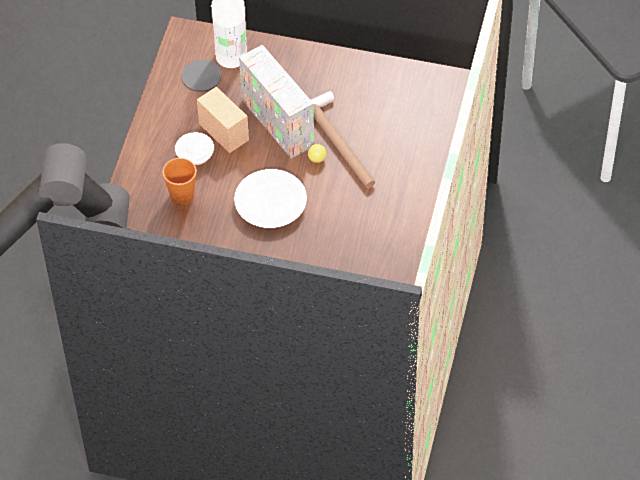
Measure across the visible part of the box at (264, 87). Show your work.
Physical span ≈ 26.7 cm
Endpoints: (239, 57), (313, 144)
Span in the image = √((313 - 239)² + (144 - 57)²) = 114 px
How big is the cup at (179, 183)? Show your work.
Physical span ≈ 10.6 cm
Endpoints: (179, 158), (179, 204)
Span in the image = 204 - 158 = 46 px
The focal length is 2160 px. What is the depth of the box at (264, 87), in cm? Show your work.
Depth = focal length · physical span / span in the image = 2160 · 26.7 / 114 = 505.9 cm
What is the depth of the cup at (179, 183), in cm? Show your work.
Depth = focal length · physical span / span in the image = 2160 · 10.6 / 46 = 497.7 cm
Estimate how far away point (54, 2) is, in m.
6.29
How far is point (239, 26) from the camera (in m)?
5.09
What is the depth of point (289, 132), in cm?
496.4
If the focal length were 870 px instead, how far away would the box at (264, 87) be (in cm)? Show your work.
Depth = focal length · physical span / span in the image = 870 · 26.7 / 114 = 203.8 cm
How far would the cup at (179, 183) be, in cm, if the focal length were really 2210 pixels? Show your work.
Depth = focal length · physical span / span in the image = 2210 · 10.6 / 46 = 509.3 cm
